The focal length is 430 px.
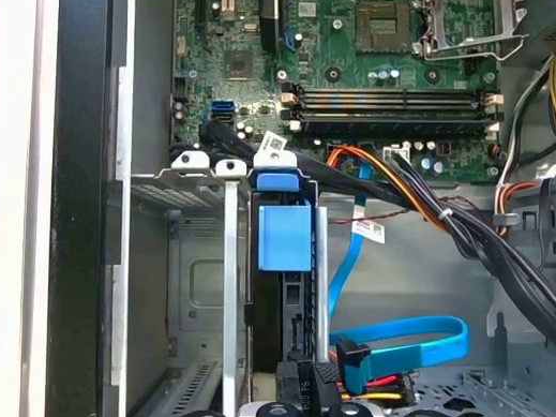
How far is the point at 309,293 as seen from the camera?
0.577 feet

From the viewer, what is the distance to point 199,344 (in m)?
0.32

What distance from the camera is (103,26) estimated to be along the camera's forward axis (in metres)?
0.16

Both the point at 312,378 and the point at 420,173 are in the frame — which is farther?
the point at 420,173

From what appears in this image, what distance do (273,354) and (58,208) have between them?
0.325 feet

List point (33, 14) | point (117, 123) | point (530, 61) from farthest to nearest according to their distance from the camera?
point (33, 14), point (530, 61), point (117, 123)

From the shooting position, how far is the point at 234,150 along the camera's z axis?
258 millimetres

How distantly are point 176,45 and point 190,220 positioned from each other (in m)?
0.13

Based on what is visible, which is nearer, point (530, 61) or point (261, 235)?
point (261, 235)

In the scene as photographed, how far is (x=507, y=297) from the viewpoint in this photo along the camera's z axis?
265 mm

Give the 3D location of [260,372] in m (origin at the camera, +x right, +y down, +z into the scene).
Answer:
(-0.007, 0.066, 0.169)

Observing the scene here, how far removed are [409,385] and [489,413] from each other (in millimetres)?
118

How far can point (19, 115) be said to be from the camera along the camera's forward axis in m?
0.34

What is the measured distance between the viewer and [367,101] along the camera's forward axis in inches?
12.26

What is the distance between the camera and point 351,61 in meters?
0.32

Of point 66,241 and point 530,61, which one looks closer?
point 66,241

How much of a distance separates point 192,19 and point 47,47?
4.86 inches

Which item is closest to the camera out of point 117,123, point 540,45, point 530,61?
point 117,123

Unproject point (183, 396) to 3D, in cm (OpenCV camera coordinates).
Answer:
(-5.3, 10.5, 23.4)

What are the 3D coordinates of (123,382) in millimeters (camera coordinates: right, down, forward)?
(-58, 65, 156)

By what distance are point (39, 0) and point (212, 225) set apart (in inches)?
9.25

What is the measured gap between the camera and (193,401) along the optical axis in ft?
0.74

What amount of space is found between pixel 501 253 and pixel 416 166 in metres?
0.10
